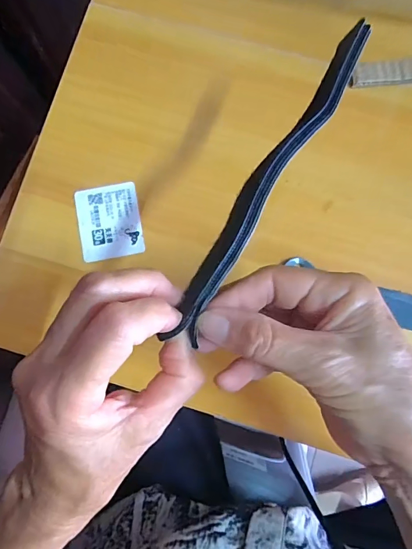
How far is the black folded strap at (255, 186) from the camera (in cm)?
20.5
